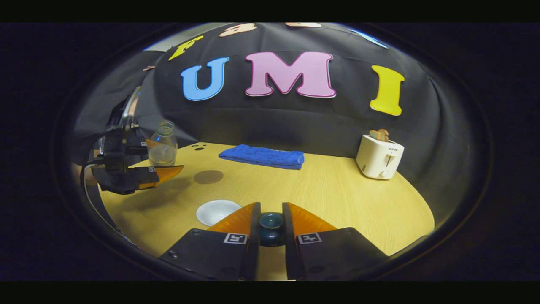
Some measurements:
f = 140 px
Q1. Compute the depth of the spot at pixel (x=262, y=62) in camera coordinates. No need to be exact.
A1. 48 cm.

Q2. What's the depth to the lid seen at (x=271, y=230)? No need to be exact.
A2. 10 cm.

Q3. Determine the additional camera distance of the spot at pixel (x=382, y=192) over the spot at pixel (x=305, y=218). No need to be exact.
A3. 20 cm.

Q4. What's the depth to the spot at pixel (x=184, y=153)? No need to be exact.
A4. 64 cm.

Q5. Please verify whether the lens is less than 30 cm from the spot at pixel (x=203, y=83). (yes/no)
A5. No.

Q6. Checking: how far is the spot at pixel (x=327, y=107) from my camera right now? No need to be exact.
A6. 51 cm.

